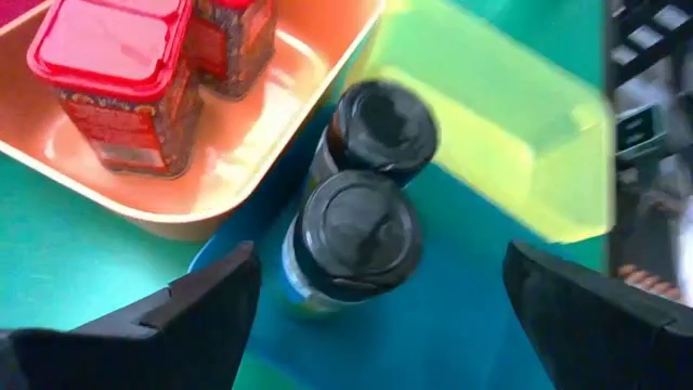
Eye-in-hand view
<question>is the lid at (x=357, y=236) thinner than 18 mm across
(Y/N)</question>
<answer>N</answer>
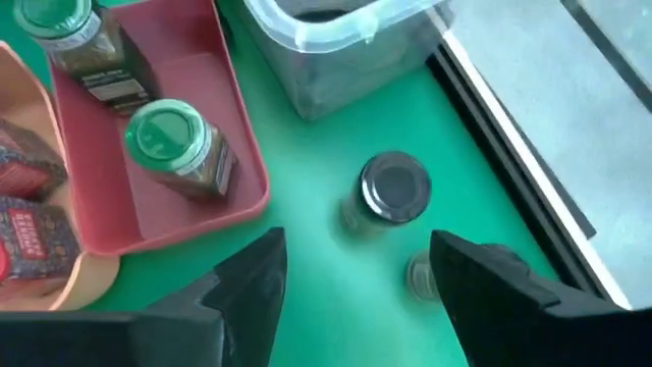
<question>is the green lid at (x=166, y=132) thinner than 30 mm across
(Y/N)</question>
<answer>N</answer>
